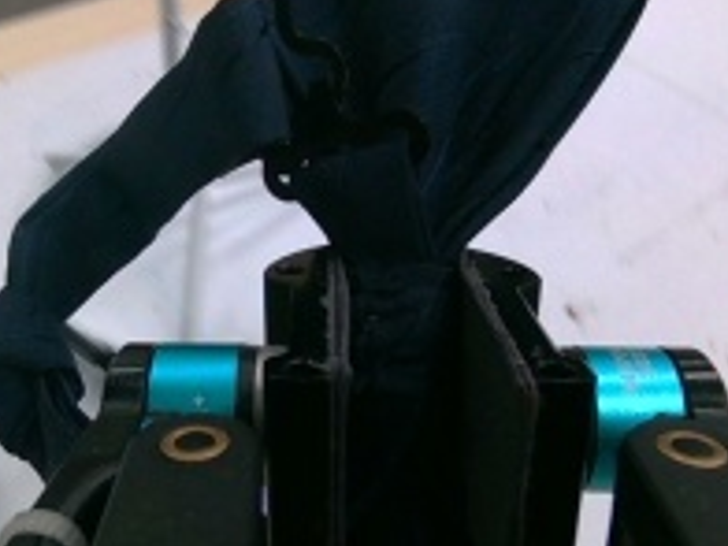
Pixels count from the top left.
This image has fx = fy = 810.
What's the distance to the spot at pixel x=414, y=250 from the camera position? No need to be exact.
9 cm

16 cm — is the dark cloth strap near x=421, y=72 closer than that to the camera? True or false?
true

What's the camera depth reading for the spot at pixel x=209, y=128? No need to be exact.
9 cm

